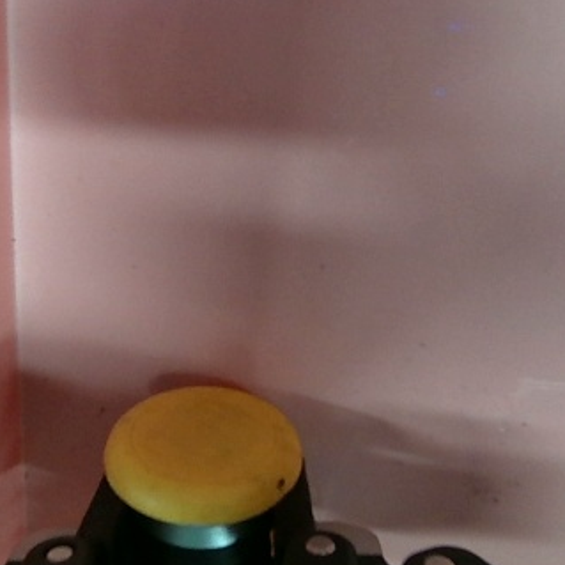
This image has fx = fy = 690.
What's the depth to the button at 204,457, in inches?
Looks like 5.2 inches.
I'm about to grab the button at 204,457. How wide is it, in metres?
My estimate is 0.039 metres.
